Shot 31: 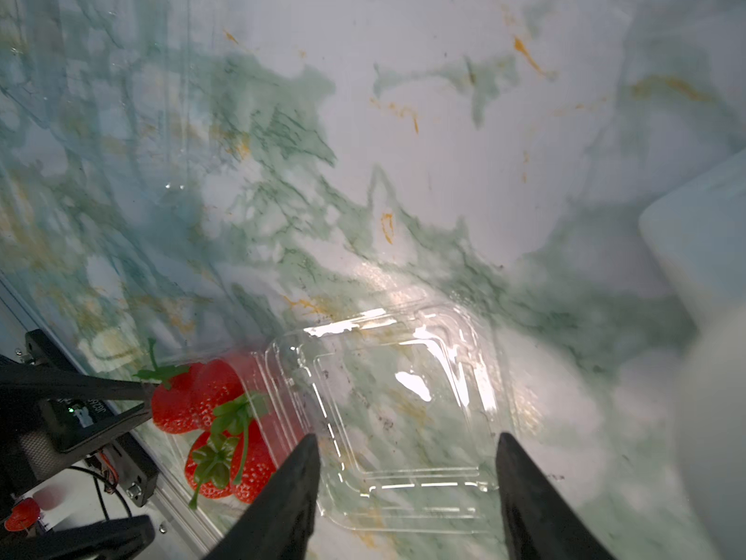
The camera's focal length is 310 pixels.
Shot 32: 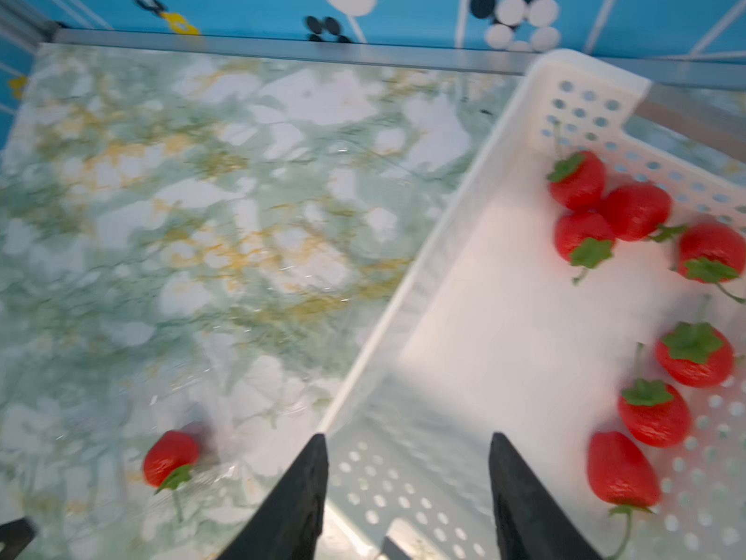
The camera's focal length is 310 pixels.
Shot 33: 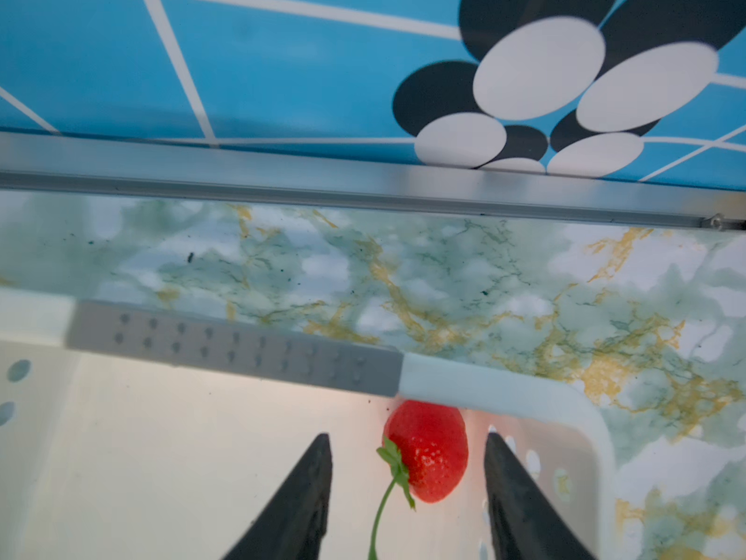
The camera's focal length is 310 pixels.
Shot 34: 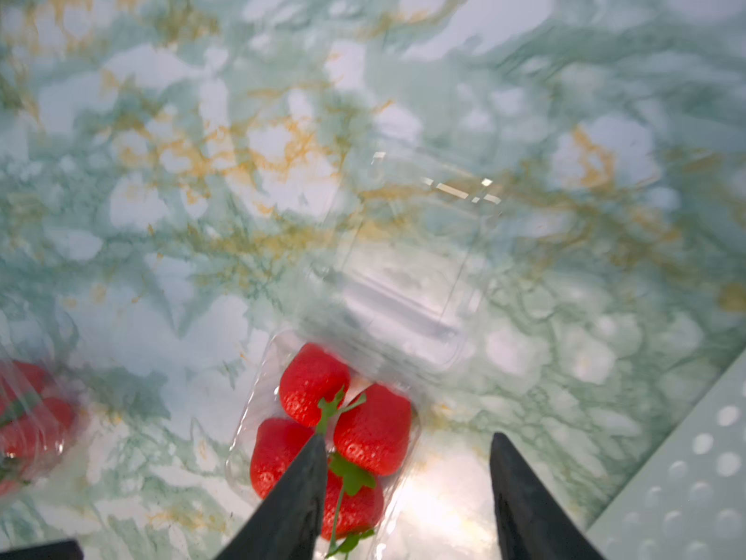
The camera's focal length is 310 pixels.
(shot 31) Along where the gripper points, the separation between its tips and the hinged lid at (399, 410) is 4 cm.
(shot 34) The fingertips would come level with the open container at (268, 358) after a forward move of 10 cm.
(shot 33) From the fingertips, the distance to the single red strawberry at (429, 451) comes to 4 cm.
